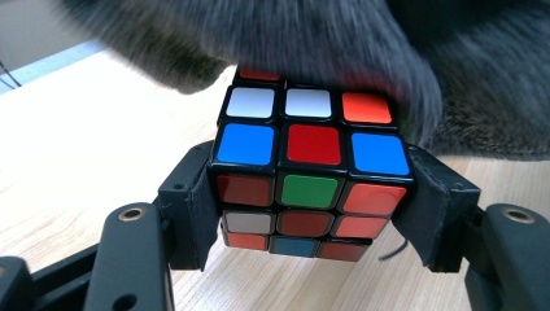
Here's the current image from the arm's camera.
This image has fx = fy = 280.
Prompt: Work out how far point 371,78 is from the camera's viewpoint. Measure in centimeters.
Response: It's about 10.3 centimeters away.

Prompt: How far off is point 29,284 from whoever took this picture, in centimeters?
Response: 5.6 centimeters from the camera.

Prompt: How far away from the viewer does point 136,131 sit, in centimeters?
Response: The camera is 28.8 centimeters from point 136,131.

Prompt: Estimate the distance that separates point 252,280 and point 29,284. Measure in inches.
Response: roughly 5.2 inches

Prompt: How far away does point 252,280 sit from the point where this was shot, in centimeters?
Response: It's about 17.2 centimeters away.

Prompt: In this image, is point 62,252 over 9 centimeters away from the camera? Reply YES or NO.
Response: YES.

